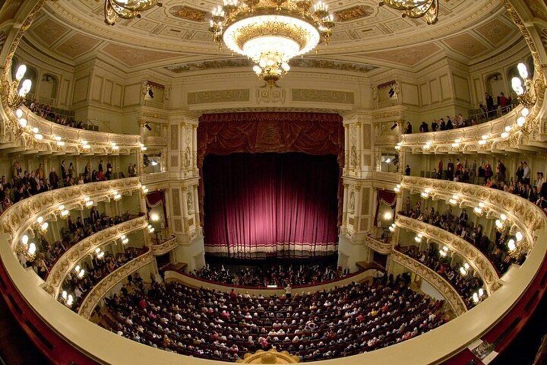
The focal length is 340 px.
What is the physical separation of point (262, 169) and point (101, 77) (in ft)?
35.3

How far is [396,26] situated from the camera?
12977 mm

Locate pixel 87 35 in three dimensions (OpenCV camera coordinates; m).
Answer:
(-7.11, -5.62, 12.81)

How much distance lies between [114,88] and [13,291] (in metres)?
15.1

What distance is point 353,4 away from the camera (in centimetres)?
1157

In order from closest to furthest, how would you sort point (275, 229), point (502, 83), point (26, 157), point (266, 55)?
point (266, 55)
point (26, 157)
point (502, 83)
point (275, 229)

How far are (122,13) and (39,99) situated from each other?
1094 cm

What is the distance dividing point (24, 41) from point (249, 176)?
44.2ft

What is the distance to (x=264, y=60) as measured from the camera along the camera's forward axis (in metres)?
7.29

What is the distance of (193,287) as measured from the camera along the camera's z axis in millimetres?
17094

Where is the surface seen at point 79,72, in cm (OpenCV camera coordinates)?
(-897, -507, 1552)

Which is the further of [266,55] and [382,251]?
[382,251]

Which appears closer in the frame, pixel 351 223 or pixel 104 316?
pixel 104 316

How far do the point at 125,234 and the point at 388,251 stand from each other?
1288 centimetres

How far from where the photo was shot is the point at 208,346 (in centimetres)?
999

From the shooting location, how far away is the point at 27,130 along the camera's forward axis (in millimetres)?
9242

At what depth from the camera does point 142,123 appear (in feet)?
55.8

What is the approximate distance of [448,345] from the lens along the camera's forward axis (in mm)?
3053

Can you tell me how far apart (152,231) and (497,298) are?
16077 mm

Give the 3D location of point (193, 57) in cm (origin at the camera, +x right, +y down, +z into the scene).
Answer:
(-371, -582, 1561)

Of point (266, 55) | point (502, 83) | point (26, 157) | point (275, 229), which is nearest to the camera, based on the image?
point (266, 55)

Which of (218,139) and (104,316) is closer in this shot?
(104,316)

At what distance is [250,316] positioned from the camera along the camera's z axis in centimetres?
1283
